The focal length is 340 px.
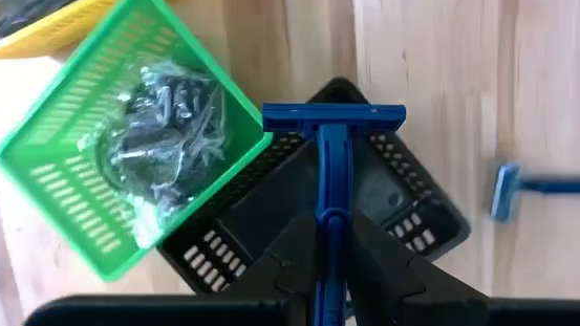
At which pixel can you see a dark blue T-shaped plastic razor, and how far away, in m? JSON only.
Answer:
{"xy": [327, 170], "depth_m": 0.097}

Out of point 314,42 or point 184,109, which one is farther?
point 314,42

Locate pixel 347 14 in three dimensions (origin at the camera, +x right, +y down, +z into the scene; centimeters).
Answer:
(3.8, -9.7, 22.4)

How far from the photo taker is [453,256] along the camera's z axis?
0.235 metres

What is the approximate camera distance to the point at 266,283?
6.2 cm

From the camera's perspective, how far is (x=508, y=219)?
0.730ft

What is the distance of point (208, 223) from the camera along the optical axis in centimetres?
25.2

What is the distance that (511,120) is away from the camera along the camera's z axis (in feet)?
0.709

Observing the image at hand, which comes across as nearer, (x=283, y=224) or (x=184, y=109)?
(x=184, y=109)

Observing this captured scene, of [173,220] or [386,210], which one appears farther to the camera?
[386,210]

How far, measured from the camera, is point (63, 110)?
0.223m

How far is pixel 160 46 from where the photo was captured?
0.745 ft

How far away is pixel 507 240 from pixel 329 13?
0.196 m

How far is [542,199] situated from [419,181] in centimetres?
10.0

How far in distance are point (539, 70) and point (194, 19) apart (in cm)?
23.0

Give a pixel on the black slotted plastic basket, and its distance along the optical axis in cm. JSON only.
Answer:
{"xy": [402, 207], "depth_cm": 23.5}

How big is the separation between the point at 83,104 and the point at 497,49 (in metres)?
0.271

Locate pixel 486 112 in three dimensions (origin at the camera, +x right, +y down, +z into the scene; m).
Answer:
(0.128, -0.033, 0.218)

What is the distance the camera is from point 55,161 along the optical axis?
0.799ft
